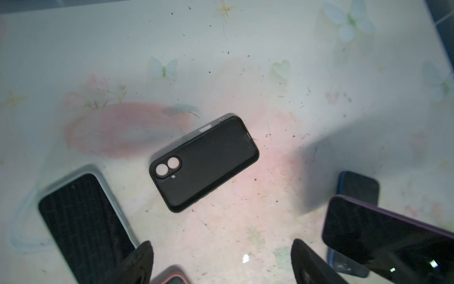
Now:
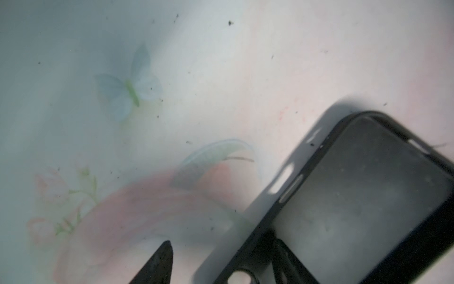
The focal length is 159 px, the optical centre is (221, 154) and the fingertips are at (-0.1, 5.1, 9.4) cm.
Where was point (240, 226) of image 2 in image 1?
[183, 138]
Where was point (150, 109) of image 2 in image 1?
[168, 80]
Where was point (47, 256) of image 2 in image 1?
[66, 115]
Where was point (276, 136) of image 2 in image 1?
[209, 113]
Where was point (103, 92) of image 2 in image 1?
[151, 64]
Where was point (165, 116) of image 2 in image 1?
[173, 85]
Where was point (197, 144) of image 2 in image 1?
[181, 101]
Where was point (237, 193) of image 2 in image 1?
[188, 126]
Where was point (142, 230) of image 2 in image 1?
[137, 124]
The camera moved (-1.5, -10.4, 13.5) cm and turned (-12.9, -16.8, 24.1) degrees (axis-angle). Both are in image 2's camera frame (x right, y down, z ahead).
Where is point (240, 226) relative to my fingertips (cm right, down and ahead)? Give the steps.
Same point in image 1: (183, 138)
Lens distortion: small
With the camera's turn undone = (183, 138) rotated by (12.9, 16.8, -24.1) degrees = (218, 110)
Disparity in y = 110 − 226 = -116 px
Pixels from centre = 110 − 154 = -44 px
Depth = (focal length × move down − pixels from centre × move ahead) ÷ disparity = (159 × (-10.4) − (-44) × 13.5) ÷ (-116) = (-1653.6 − (-594)) ÷ (-116) = -1059.6 ÷ (-116) = 9.1 cm
Right of the camera ≈ 1.1 cm
Down from the camera ≈ 3.8 cm
From the fingertips = (right, down, depth) − fingertips = (1.1, 3.8, 9.1) − (-0.1, 5.1, 9.4) = (1.2, -1.3, -0.3) cm
Between the fingers? maybe
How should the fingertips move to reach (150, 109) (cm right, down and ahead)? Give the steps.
Same point in image 1: (168, 80)
Lens distortion: small, but non-square pixels can throw off triangulation
Depth by eye ≈ 9.9 cm
Right of the camera ≈ -4.4 cm
Down from the camera ≈ -2.6 cm
From the fingertips = (right, down, depth) − fingertips = (-4.4, -2.6, 9.9) − (-0.1, 5.1, 9.4) = (-4.3, -7.7, 0.5) cm
Between the fingers? no
